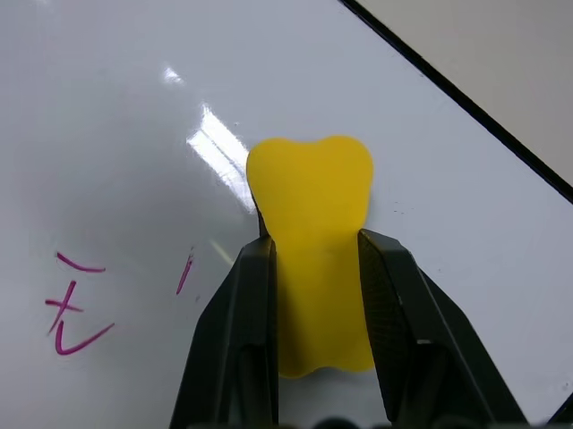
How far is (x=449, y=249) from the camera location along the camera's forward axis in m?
0.124

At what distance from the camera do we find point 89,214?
124 mm

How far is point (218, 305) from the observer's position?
7.0 cm

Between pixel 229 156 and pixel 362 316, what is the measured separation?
0.234 feet

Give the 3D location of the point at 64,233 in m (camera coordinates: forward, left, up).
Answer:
(0.123, 0.076, -0.007)

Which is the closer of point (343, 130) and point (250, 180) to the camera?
point (250, 180)

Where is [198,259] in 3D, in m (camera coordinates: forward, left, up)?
(0.122, 0.029, -0.016)

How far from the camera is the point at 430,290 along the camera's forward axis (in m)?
0.070

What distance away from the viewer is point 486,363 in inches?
2.40

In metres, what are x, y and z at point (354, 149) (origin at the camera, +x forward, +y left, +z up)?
(0.103, -0.021, 0.019)

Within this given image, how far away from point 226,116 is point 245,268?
7.3 cm

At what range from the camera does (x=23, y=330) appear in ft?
0.386

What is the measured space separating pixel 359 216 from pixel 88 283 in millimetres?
94

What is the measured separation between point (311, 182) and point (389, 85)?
6.2cm

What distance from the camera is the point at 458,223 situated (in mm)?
126

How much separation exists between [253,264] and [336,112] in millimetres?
78

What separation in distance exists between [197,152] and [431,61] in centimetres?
9.8

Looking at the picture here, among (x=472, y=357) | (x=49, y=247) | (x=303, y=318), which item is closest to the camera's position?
(x=472, y=357)

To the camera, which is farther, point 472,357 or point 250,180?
point 250,180

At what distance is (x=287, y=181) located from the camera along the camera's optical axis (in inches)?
3.93

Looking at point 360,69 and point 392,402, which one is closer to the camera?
point 392,402

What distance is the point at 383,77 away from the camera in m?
0.135

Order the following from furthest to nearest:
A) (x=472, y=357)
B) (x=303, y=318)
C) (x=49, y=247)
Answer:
(x=49, y=247) > (x=303, y=318) > (x=472, y=357)
